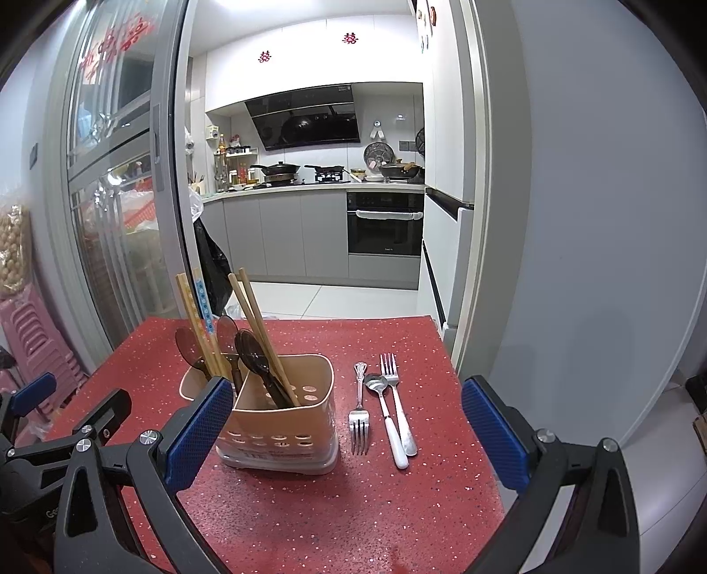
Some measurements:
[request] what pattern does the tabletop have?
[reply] small pale speckles
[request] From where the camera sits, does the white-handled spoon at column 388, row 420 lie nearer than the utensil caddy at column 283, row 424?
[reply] No
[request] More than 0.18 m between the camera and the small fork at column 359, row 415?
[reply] Yes
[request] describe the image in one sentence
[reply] A gripper with blue pads faces a table holding a utensil holder with chopsticks and spoons, plus two forks and a spoon laid beside it, with a kitchen visible through an open doorway behind.
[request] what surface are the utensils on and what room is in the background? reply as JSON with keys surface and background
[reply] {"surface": "red tabletop", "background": "kitchen"}
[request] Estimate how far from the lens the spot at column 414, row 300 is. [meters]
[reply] 1.925 m
